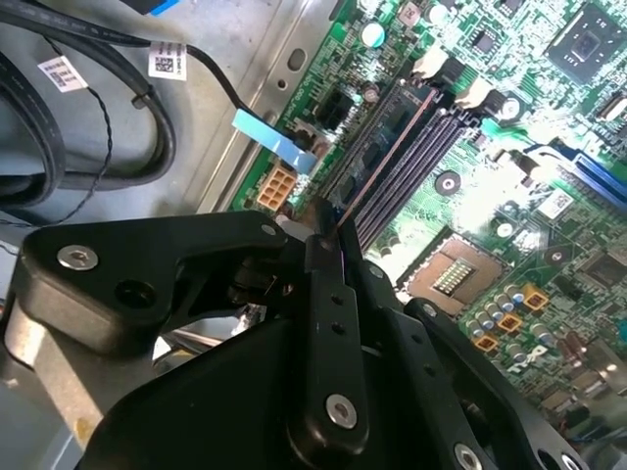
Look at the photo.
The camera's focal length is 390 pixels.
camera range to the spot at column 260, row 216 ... 5 inches
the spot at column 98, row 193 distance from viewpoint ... 8 inches
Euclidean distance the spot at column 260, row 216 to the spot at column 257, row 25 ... 4 inches
